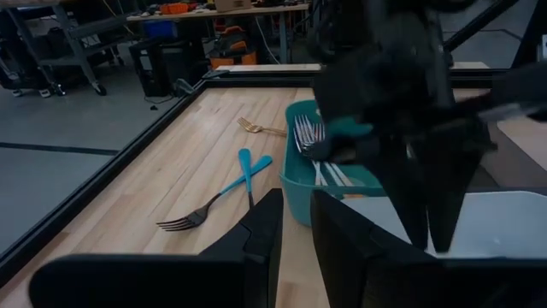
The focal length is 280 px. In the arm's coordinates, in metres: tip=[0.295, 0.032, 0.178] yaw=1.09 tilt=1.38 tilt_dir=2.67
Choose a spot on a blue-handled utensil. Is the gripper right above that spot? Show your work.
Blue-handled utensil: pixel (246, 167)
Where the gripper would land: below the picture
Offset right in the picture ~ -0.068 m
Offset up in the picture ~ 0.285 m
Picture right, in the arm's axes = (cos(yaw), sin(yaw)) = (cos(1.09), sin(1.09)) = (0.462, 0.887)
Picture up, in the arm's axes = (-sin(yaw), cos(yaw)) = (-0.887, 0.462)
Move = offset right * picture right + offset up * picture up = -0.068 * (0.462, 0.887) + 0.285 * (-0.887, 0.462) = (-0.284, 0.071) m
Target = tip + move = (0.295, 0.032) + (-0.284, 0.071) = (0.011, 0.103) m
Distance to move = sqrt((-0.284)**2 + 0.071**2) = 0.293 m
Lined up (within 0.02 m)? 0.293 >= 0.02, so no
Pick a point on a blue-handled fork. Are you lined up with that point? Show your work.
Blue-handled fork: pixel (204, 210)
Where the gripper would land: below the picture
Offset right in the picture ~ -0.118 m
Offset up in the picture ~ 0.198 m
Picture right, in the arm's axes = (cos(yaw), sin(yaw)) = (cos(1.09), sin(1.09)) = (0.462, 0.887)
Picture up, in the arm's axes = (-sin(yaw), cos(yaw)) = (-0.887, 0.462)
Move = offset right * picture right + offset up * picture up = -0.118 * (0.462, 0.887) + 0.198 * (-0.887, 0.462) = (-0.230, -0.013) m
Target = tip + move = (0.295, 0.032) + (-0.230, -0.013) = (0.065, 0.019) m
Distance to move = sqrt((-0.230)**2 + (-0.013)**2) = 0.230 m
Lined up (within 0.02 m)? 0.230 >= 0.02, so no
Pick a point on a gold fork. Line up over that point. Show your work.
Gold fork: pixel (260, 128)
Where the gripper would land: below the picture
Offset right in the picture ~ -0.050 m
Offset up in the picture ~ 0.406 m
Picture right, in the arm's axes = (cos(yaw), sin(yaw)) = (cos(1.09), sin(1.09)) = (0.462, 0.887)
Picture up, in the arm's axes = (-sin(yaw), cos(yaw)) = (-0.887, 0.462)
Move = offset right * picture right + offset up * picture up = -0.050 * (0.462, 0.887) + 0.406 * (-0.887, 0.462) = (-0.383, 0.143) m
Target = tip + move = (0.295, 0.032) + (-0.383, 0.143) = (-0.088, 0.175) m
Distance to move = sqrt((-0.383)**2 + 0.143**2) = 0.409 m
Lined up to begin with (within 0.02 m)? 0.409 >= 0.02, so no
